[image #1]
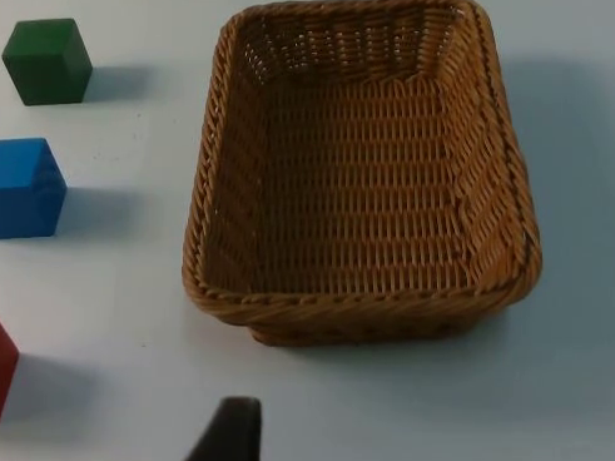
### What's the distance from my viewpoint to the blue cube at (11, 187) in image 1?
~19.8 in

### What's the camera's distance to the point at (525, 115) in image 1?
~23.0 in

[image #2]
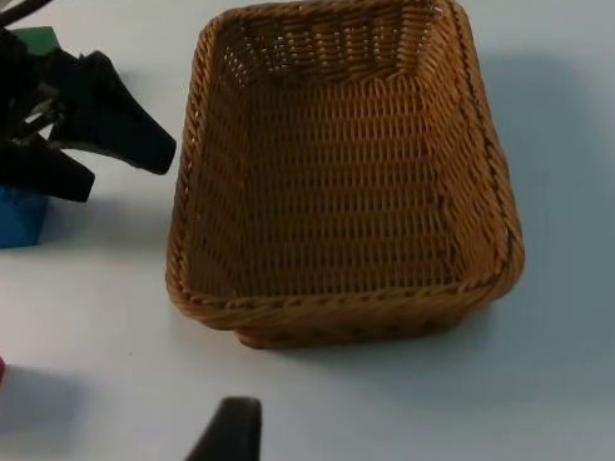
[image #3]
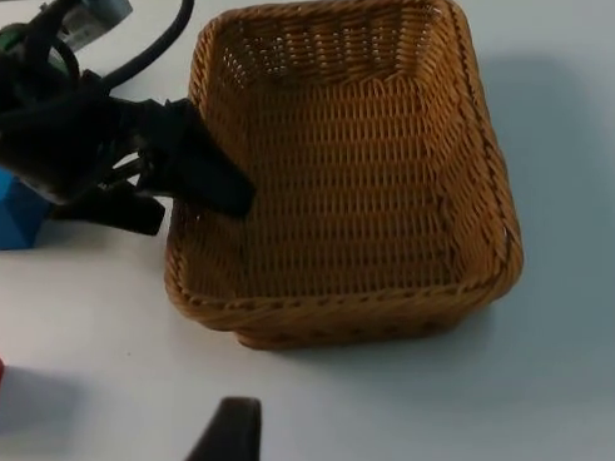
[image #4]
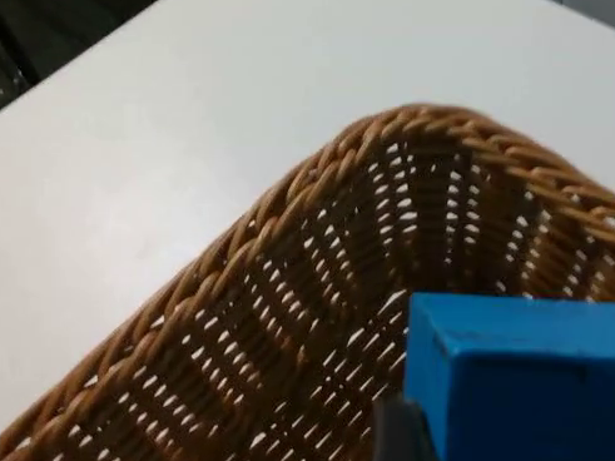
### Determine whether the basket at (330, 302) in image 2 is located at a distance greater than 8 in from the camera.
Yes

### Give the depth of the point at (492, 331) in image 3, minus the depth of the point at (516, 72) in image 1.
-6.4 in

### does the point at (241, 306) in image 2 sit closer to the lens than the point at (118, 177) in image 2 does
Yes

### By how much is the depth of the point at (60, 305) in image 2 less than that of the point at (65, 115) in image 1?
5.2 in

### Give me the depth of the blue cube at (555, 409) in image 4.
~3.8 in

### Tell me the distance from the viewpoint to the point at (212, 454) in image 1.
~3.6 in

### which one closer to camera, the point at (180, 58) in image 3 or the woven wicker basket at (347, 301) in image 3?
The woven wicker basket at (347, 301) in image 3

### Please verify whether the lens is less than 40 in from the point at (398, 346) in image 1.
Yes

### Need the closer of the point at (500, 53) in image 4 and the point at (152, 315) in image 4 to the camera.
The point at (152, 315) in image 4

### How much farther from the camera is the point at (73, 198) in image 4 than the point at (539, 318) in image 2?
3.0 in

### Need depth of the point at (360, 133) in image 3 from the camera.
~22.9 in

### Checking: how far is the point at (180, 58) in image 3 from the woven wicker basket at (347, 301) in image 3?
~14.0 in

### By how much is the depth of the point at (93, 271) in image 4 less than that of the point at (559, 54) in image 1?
5.3 in

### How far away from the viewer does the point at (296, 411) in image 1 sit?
~17.0 in

